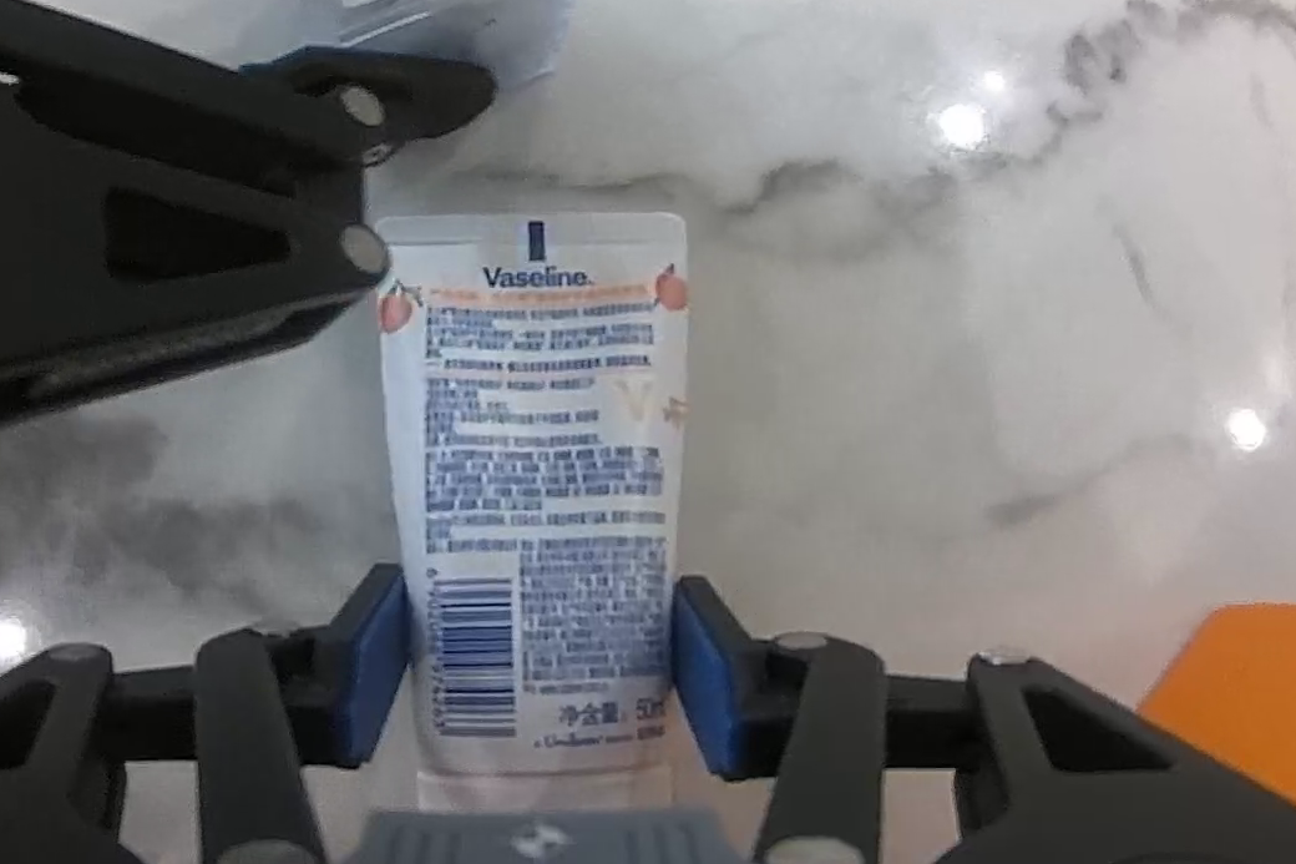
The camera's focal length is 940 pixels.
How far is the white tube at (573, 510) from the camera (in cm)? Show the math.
Actual size ~ 4.0 cm
Edges: (396, 514), (675, 508)
Size in the image = sqrt((675 - 396)**2 + (514 - 508)**2) = 279 px
Distance from the camera = focal length * actual size / size in the image = 940 * 4.0 / 279 = 13.5 cm
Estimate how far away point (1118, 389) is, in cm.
19.3
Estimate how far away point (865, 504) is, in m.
0.186
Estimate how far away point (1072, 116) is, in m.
0.206
